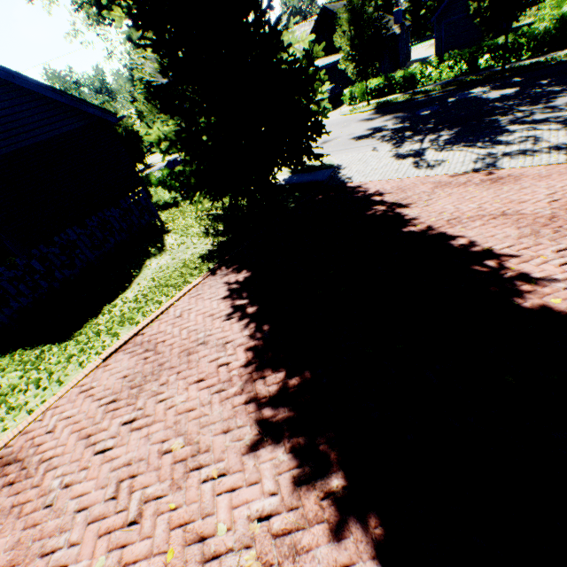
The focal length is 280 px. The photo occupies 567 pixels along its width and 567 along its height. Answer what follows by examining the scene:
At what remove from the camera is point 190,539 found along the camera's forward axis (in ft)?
8.94

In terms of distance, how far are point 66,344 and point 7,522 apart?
3.68 m

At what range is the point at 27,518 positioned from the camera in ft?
11.1

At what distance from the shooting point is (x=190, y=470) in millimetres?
3279

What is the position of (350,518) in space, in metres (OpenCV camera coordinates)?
(0.60, 2.09, 2.52)

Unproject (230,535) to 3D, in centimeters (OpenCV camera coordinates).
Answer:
(-50, 237, 266)

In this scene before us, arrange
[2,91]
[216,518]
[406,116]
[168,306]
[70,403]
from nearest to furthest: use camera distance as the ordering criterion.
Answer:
1. [216,518]
2. [70,403]
3. [168,306]
4. [2,91]
5. [406,116]

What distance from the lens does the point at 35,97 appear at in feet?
31.6

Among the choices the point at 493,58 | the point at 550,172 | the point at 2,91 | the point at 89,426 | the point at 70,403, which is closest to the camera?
the point at 89,426

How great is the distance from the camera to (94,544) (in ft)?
9.67

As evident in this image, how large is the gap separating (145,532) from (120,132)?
996 inches

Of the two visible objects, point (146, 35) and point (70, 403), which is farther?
point (146, 35)

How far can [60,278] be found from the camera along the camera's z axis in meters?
8.37

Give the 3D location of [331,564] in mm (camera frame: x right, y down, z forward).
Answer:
(394, 2294, 2312)

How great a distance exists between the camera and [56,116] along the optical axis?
1012 centimetres

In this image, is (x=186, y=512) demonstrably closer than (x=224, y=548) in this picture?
No

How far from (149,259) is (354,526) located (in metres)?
8.79

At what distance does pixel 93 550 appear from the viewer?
2904mm

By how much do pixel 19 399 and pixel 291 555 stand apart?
5.84 m

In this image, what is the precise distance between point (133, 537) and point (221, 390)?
5.69ft

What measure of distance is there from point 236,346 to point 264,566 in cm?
283

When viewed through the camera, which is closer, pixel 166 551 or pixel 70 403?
pixel 166 551

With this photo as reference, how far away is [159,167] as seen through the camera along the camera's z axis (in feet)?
110
